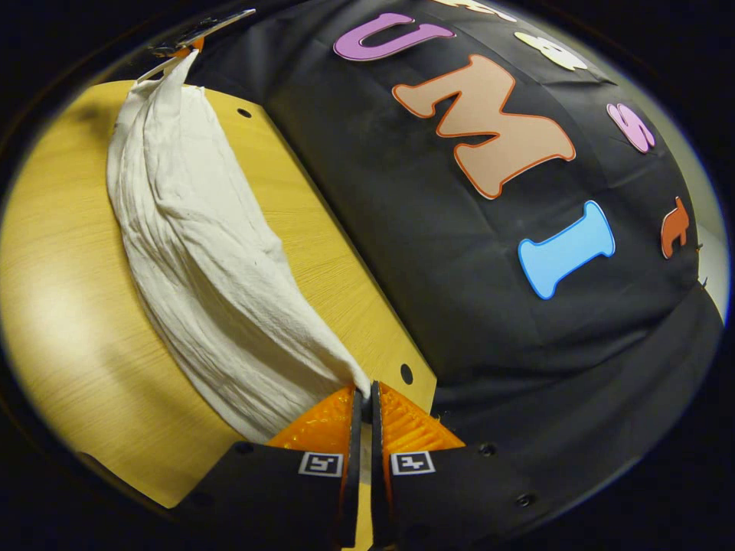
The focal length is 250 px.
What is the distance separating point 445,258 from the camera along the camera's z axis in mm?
488

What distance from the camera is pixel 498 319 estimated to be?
0.500 m

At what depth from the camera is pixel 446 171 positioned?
40.5 centimetres

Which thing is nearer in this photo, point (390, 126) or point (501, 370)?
point (390, 126)

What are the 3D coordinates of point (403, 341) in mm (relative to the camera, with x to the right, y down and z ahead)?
(88, 184, 575)

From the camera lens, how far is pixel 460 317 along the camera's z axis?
0.534 meters

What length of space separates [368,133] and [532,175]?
0.349 meters

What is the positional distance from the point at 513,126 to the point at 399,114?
0.227 metres

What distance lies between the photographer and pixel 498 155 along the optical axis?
34.9cm

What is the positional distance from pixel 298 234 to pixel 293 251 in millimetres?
50

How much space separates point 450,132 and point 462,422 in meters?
0.930

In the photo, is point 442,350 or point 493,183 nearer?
point 493,183

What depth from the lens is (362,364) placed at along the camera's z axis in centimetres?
40.2

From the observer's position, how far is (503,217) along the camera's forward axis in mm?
406

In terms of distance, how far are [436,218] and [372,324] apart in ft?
0.913

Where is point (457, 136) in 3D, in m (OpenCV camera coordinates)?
(0.166, -0.292, 0.361)

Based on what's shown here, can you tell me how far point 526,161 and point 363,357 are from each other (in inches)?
20.25

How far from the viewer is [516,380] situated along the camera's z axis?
57.8 centimetres

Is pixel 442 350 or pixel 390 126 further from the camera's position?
pixel 442 350

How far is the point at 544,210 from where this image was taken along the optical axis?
14.45 inches

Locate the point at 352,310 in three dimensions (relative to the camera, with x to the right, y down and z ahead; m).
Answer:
(-0.029, 0.076, 0.466)
